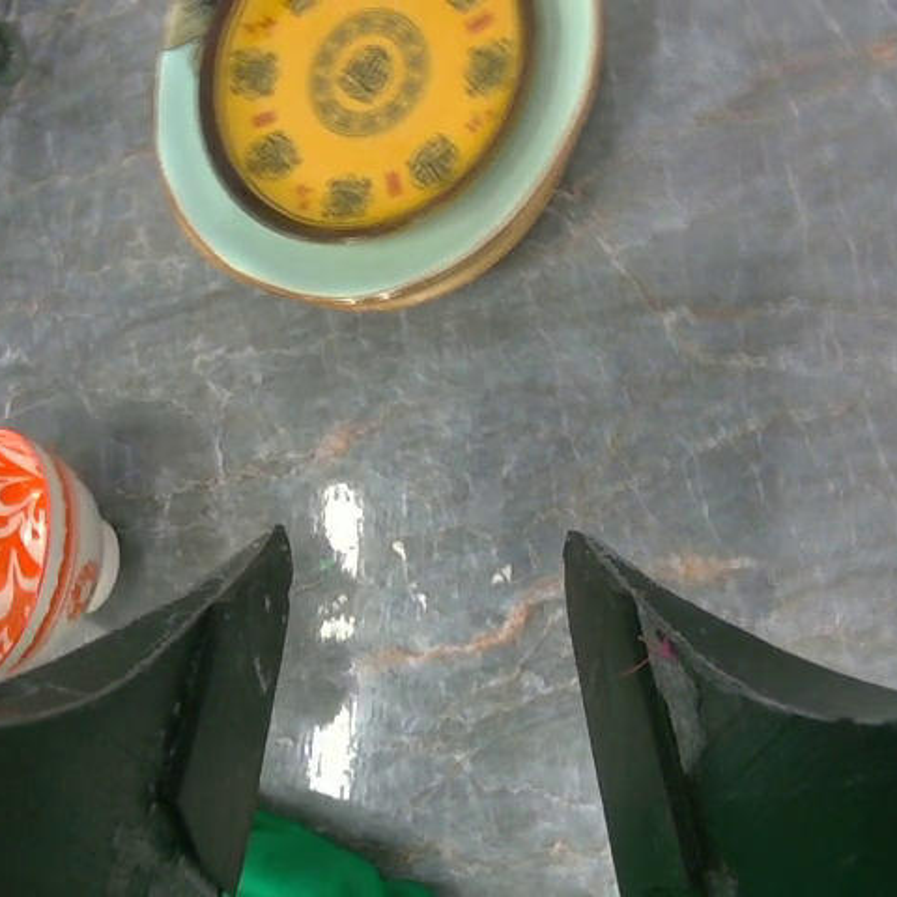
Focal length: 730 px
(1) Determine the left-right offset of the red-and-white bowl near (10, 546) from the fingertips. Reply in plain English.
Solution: Relative to the jaws, the side-to-side position of the red-and-white bowl near (10, 546) is 216 millimetres left.
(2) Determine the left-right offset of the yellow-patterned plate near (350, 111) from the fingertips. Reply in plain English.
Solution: Relative to the jaws, the side-to-side position of the yellow-patterned plate near (350, 111) is 33 millimetres left.
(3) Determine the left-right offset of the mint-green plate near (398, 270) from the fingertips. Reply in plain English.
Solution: Relative to the jaws, the side-to-side position of the mint-green plate near (398, 270) is 12 millimetres left.
